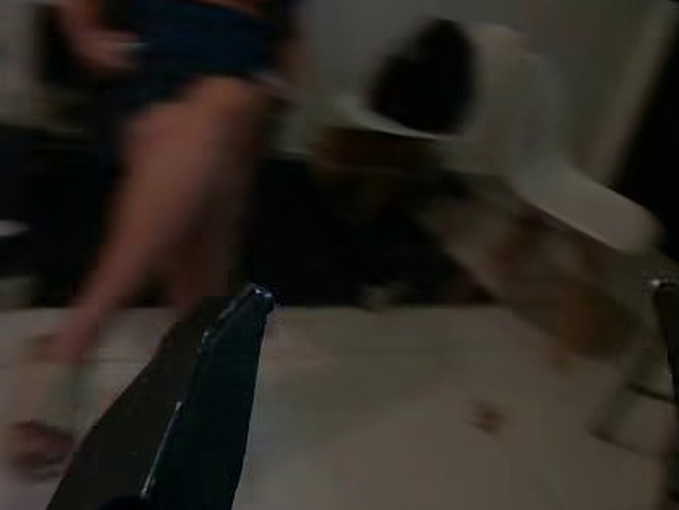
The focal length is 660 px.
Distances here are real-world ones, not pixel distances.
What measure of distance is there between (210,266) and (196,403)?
98.2 centimetres

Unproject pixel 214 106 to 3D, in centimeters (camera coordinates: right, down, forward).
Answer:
(-17.9, -21.7, 97.0)

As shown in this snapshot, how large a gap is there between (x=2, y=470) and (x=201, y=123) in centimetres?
60.3

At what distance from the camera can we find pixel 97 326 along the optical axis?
3.071 feet

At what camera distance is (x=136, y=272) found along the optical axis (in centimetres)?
95.6

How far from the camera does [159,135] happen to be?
1008 millimetres

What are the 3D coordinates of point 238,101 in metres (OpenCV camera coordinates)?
(-0.144, -0.224, 0.966)

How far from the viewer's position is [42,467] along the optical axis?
2.915ft

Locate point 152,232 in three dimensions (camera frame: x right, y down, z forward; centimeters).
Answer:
(-25.8, -3.4, 95.7)

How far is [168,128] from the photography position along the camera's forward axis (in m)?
1.00

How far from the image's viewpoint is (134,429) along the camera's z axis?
0.08 m

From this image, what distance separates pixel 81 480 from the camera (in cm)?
7.4

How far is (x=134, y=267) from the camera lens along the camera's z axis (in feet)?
3.13

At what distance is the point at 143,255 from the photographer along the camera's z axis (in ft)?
3.14
